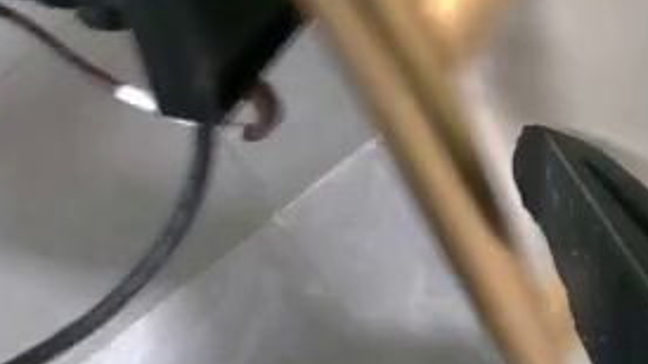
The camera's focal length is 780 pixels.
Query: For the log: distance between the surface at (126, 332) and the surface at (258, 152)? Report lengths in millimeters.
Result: 309 millimeters
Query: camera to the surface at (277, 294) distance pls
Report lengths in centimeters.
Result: 91.2 centimeters
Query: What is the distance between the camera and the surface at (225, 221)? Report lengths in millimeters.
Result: 913 millimeters
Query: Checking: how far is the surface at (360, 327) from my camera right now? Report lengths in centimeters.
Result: 85.0 centimeters
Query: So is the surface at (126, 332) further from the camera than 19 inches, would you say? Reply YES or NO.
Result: YES
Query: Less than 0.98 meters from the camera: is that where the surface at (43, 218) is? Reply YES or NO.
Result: YES
